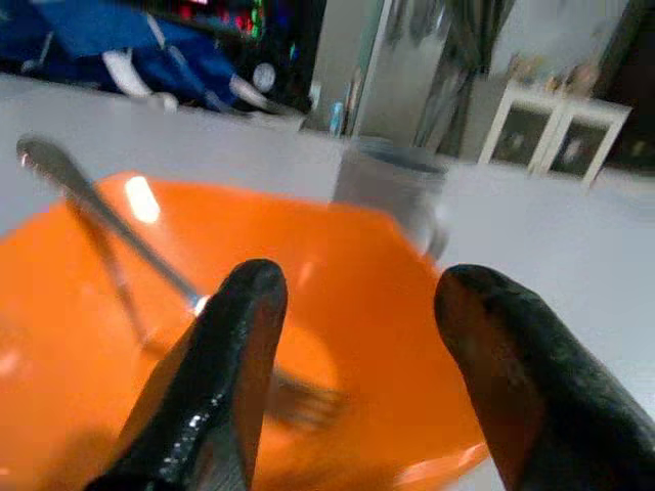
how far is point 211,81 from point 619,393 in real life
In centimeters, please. roughly 87.7cm
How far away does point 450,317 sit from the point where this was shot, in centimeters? Its depth is about 9.7cm.
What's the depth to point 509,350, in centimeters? About 7.0cm from the camera.
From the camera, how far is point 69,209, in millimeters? Looks like 175mm.
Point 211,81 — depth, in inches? Somewhere near 32.2in.
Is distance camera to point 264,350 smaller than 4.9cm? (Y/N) N.
